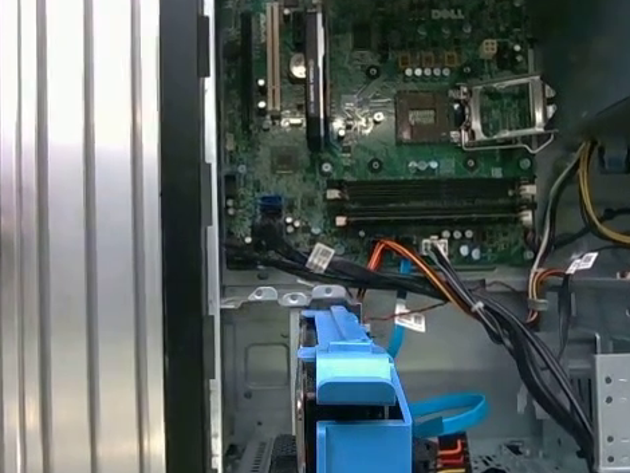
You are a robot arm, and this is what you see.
[INFO] the motherboard at (401, 105) z distance from camera: 42 centimetres
[INFO] camera-to-blue bracket at (354, 444) distance: 11 centimetres
[INFO] farther item, the spot at (367, 365) vs the spot at (114, 391): The spot at (114, 391)
[INFO] front-most of the spot at (47, 103), the spot at (571, 82): The spot at (571, 82)
